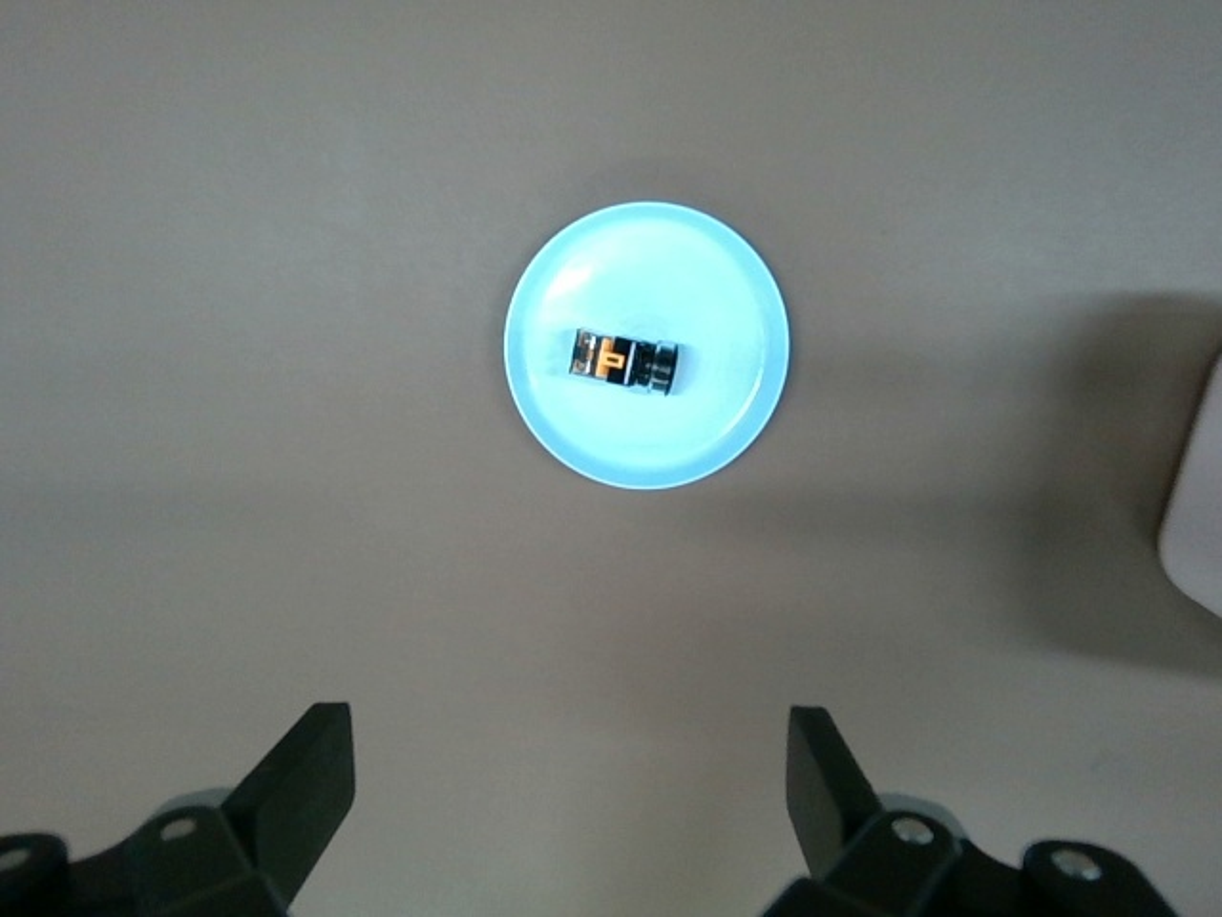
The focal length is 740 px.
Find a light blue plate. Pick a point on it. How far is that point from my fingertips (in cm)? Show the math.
Where the fingertips would meet: pixel (570, 746), depth ≈ 16.4 cm
Light blue plate: pixel (646, 272), depth ≈ 48.4 cm
Ahead = object depth − fingertip depth = 48.4 − 16.4 = 32.0 cm
Right of the fingertips ≈ 2.9 cm
Down from the fingertips ≈ -18.9 cm
Straight-line distance = √(ahead² + right² + down²) = √(32.0² + 2.9² + (-18.9)²) = 37.3 cm
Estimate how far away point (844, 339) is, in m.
0.495
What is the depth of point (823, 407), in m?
0.506
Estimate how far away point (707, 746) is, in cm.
56.5
